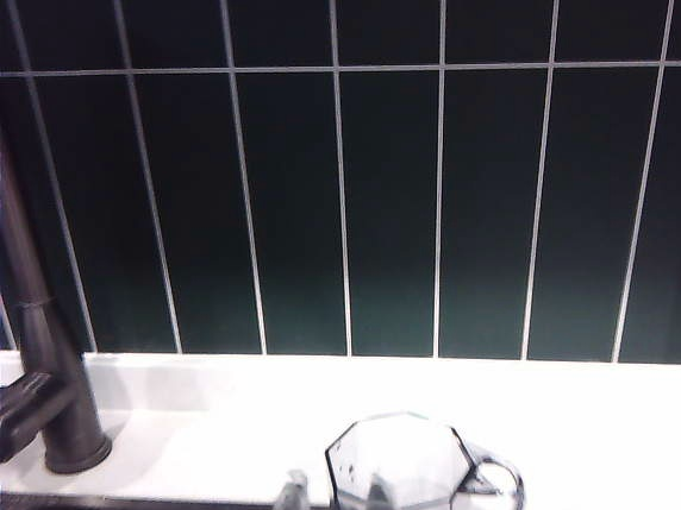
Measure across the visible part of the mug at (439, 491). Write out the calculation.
Real size: about 10.1 cm
Edges: (332, 491), (524, 491)
Size in the image = 524 - 332 = 192 px
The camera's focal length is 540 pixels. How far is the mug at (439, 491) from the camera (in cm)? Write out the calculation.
Distance = focal length * real size / size in the image = 540 * 10.1 / 192 = 28.4 cm
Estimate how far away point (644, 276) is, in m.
0.432
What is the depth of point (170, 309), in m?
0.474
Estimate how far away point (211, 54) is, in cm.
39.3
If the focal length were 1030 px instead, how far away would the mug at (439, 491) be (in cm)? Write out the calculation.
Distance = focal length * real size / size in the image = 1030 * 10.1 / 192 = 54.2 cm
